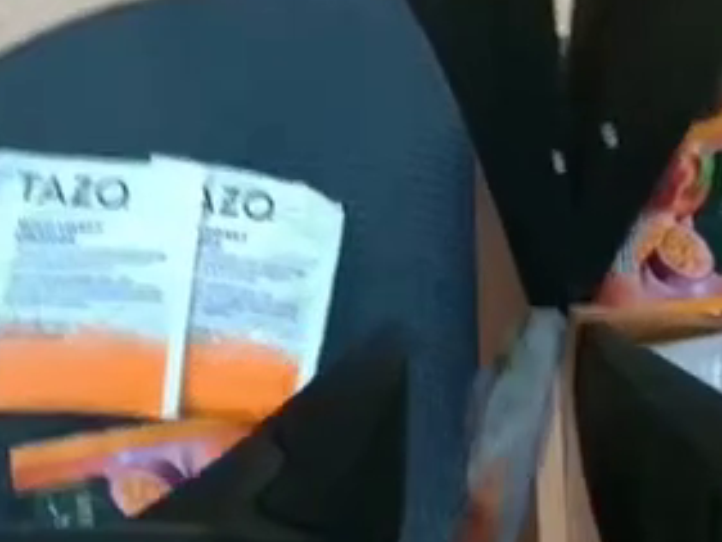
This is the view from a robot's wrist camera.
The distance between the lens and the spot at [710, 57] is 8.3 centimeters.
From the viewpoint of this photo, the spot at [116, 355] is 25.2 centimeters away.
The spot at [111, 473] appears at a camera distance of 24.7 centimeters.
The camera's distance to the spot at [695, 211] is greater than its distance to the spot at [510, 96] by 17.1 centimeters.
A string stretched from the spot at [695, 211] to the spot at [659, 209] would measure 1.2 centimeters.
